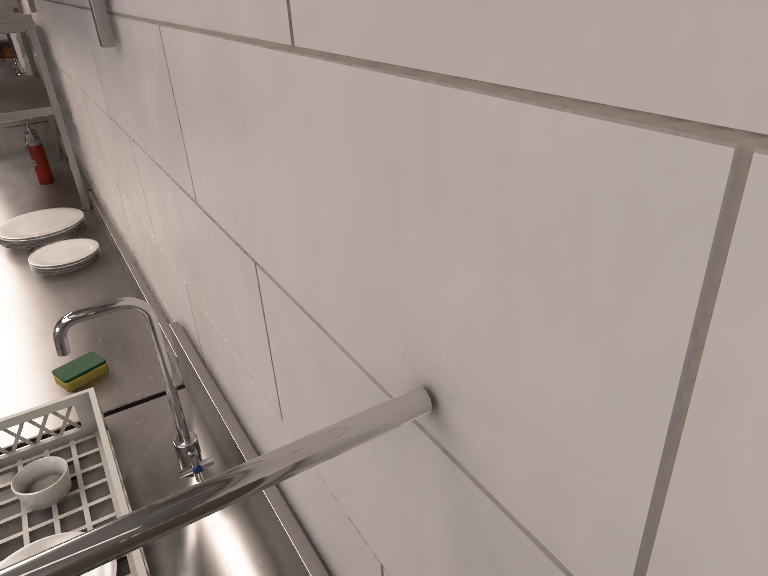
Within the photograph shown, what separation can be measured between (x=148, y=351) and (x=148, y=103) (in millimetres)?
738

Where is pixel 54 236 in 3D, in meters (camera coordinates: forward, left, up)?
(1.952, 1.090, 0.170)

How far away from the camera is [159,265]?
121.7 centimetres

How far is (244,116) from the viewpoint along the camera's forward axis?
0.472 meters

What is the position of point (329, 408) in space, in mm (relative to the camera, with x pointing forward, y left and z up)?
(504, 47, -103)

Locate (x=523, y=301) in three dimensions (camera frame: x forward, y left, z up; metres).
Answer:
(0.239, -0.056, -0.005)

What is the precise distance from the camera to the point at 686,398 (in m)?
0.187

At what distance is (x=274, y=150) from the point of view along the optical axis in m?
0.436

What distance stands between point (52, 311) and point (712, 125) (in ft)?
5.645

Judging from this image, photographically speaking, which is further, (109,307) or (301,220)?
(109,307)

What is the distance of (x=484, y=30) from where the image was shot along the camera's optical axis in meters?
0.213

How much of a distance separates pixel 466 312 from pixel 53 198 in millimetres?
2555

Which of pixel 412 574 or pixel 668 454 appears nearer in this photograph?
pixel 668 454

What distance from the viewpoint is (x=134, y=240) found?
1.507m

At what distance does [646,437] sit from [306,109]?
26.8 centimetres

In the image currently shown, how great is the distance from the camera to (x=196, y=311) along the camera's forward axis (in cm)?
97.4

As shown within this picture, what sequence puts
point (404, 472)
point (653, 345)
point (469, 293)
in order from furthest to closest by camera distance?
point (404, 472), point (469, 293), point (653, 345)

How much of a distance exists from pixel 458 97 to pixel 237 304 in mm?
509

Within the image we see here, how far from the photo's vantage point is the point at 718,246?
163 millimetres

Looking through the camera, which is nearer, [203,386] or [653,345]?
[653,345]

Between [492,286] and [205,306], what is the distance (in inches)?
27.81

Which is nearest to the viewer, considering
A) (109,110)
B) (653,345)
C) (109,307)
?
(653,345)

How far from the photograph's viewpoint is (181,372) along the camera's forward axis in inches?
48.29
